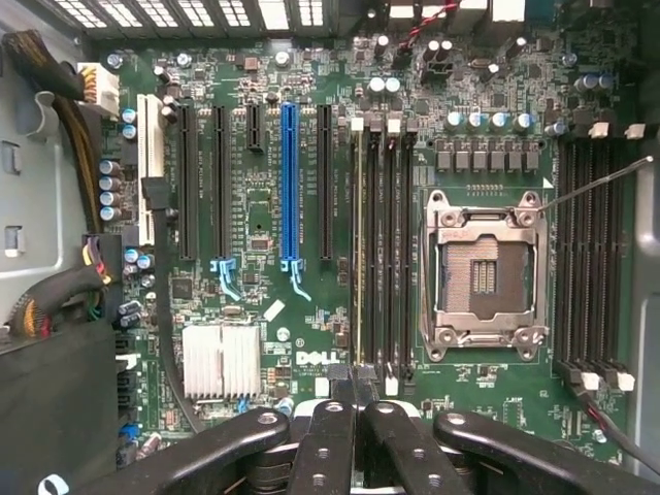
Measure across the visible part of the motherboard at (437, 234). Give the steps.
Real size ≈ 31.2 cm
Edges: (121, 233), (628, 236)
Apparent size = √((628 - 121)² + (236 - 233)²) = 507 px
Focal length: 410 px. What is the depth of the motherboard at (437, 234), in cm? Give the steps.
Distance = focal length × real size / apparent size = 410 × 31.2 / 507 = 25.2 cm
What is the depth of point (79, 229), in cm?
24.0
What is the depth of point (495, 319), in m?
0.245
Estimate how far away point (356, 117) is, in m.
0.245
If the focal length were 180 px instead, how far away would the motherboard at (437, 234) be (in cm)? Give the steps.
Distance = focal length × real size / apparent size = 180 × 31.2 / 507 = 11.1 cm
